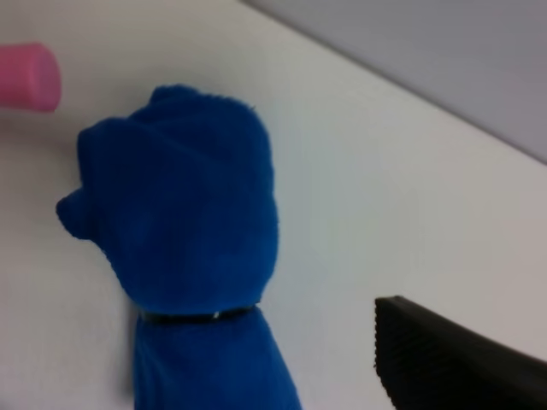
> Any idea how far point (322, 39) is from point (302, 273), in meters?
0.10 meters
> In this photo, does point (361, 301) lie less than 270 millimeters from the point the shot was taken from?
yes
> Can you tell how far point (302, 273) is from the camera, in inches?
8 inches
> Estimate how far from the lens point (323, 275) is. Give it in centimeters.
21 centimeters
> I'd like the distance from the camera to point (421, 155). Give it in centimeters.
22 centimeters
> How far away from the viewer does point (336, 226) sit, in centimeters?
21 centimeters
